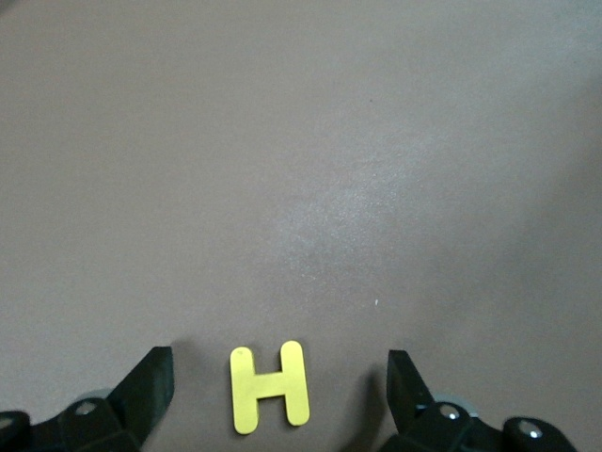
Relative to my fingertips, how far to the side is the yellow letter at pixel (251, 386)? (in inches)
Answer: left 0.4 inches
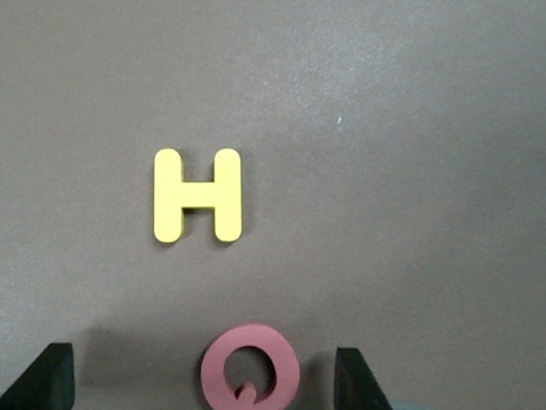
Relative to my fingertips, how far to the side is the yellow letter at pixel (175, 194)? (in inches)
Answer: left 0.4 inches
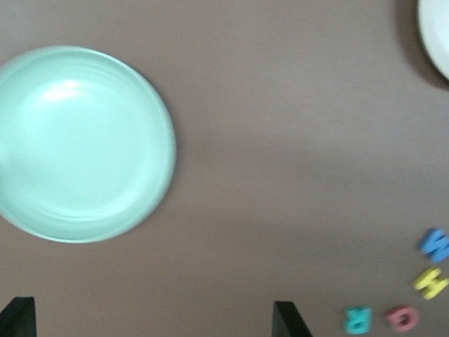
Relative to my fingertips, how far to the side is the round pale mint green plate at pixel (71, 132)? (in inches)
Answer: left 4.1 inches
